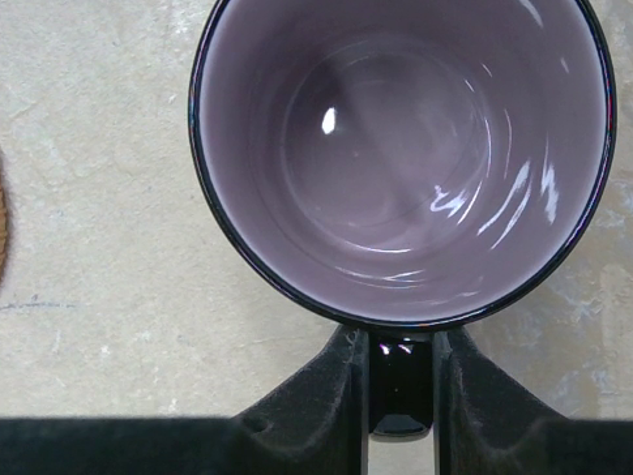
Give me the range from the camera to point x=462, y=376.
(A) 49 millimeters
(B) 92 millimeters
B
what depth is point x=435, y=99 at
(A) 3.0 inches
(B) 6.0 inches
B
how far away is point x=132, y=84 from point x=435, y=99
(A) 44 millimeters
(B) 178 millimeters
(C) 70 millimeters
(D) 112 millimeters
D
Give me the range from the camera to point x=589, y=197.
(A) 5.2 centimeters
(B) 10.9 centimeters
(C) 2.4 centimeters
B
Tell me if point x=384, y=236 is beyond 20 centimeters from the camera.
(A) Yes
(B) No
B
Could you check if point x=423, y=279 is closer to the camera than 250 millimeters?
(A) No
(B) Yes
B
